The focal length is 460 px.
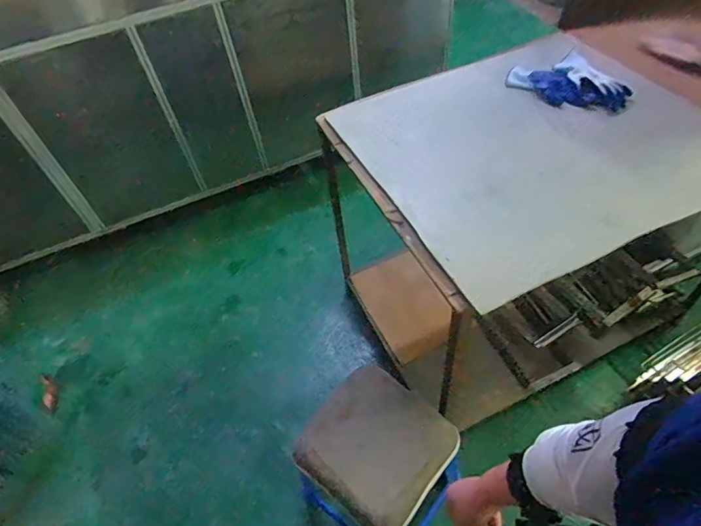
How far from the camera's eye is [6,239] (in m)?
1.89

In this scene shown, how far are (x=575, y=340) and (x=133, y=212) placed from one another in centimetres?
189.4

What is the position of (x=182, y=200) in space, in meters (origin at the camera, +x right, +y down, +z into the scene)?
(-0.744, -0.277, 2.053)

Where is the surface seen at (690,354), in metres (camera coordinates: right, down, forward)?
(0.943, 0.253, 1.285)

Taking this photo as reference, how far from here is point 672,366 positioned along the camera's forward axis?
1279mm

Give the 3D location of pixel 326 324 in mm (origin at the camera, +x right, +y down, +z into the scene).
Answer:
(-91, 234, 1770)

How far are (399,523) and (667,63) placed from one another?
1405 mm

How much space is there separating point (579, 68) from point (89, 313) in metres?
2.11

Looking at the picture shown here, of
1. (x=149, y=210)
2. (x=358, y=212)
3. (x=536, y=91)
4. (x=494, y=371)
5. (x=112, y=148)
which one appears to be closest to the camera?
(x=536, y=91)

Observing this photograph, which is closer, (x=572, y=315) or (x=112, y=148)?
(x=572, y=315)

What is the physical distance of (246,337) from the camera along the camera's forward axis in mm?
1767

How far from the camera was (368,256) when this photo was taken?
5.950 ft

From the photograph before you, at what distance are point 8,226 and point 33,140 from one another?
400 mm

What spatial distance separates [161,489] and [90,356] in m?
0.64

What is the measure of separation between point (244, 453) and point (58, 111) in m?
1.41

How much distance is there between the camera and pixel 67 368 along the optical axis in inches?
68.05

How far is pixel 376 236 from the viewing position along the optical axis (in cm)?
177.3

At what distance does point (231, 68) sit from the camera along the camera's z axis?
1.94 m

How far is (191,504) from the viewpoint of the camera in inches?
57.44

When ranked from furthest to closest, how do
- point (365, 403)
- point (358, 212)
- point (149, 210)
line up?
point (149, 210) > point (358, 212) > point (365, 403)

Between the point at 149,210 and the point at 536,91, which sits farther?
the point at 149,210

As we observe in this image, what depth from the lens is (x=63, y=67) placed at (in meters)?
1.63

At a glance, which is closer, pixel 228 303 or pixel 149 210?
pixel 228 303
